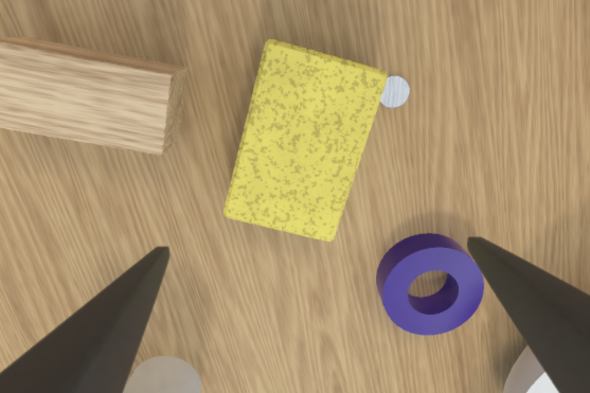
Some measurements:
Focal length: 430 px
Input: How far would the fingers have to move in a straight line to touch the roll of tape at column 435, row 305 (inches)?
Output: 7.4 inches
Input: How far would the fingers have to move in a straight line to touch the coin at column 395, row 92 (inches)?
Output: 5.7 inches
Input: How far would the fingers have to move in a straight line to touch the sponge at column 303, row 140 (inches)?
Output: 3.9 inches
